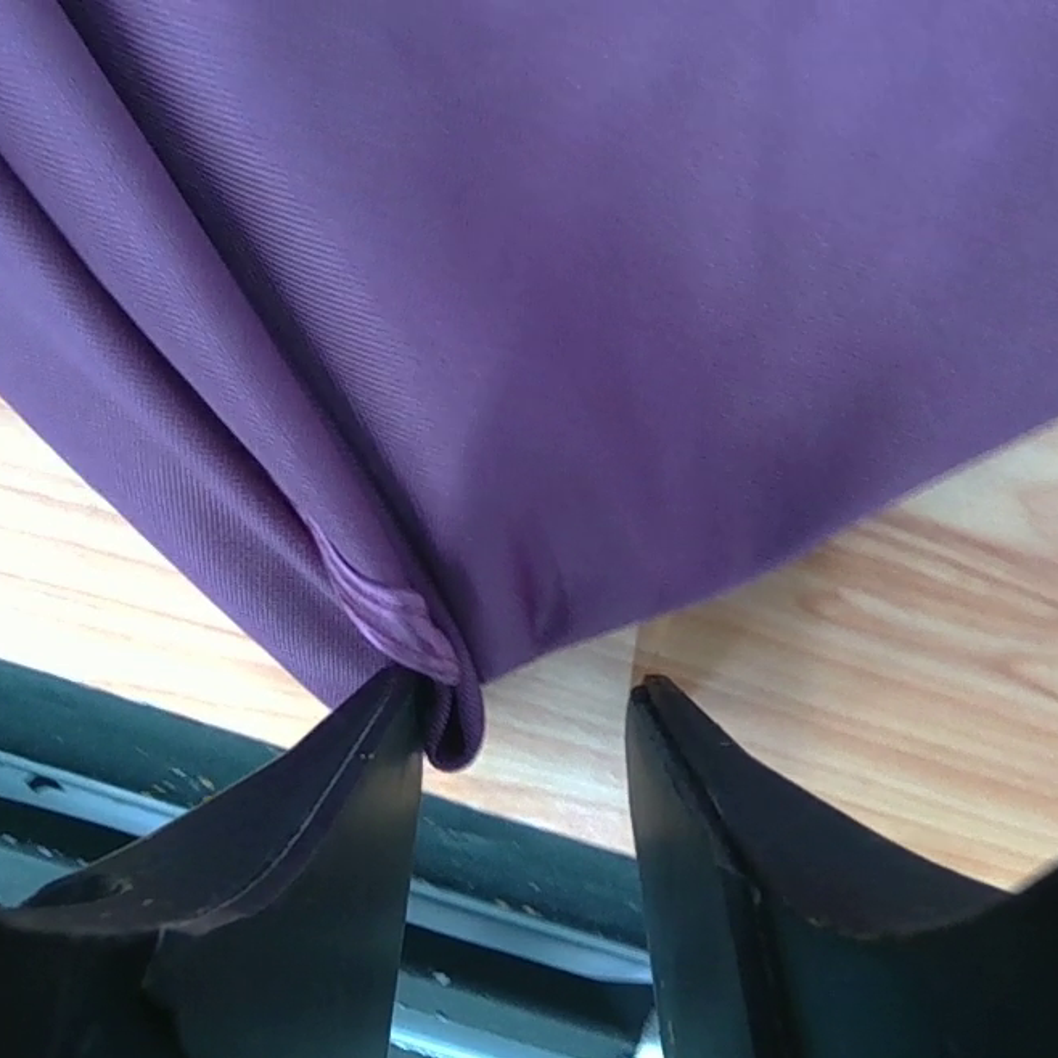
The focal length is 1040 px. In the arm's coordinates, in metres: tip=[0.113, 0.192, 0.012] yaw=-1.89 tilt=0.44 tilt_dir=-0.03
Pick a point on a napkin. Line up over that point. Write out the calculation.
Napkin: pixel (674, 290)
Going straight down, the gripper lands at: (531, 681)
Offset right in the image ~ 0.019 m
Offset up in the image ~ 0.058 m
Image right, in the arm's axes = (cos(yaw), sin(yaw)) = (cos(-1.89), sin(-1.89)) = (-0.314, -0.949)
Image up, in the arm's axes = (-sin(yaw), cos(yaw)) = (0.949, -0.314)
Move = offset right * image right + offset up * image up = 0.019 * (-0.314, -0.949) + 0.058 * (0.949, -0.314) = (0.049, -0.036) m
New position = tip + move = (0.113, 0.192) + (0.049, -0.036) = (0.162, 0.156) m
Distance to move = sqrt(0.049**2 + (-0.036)**2) = 0.061 m
Lined up already (within 0.02 m)? 0.061 >= 0.02, so no
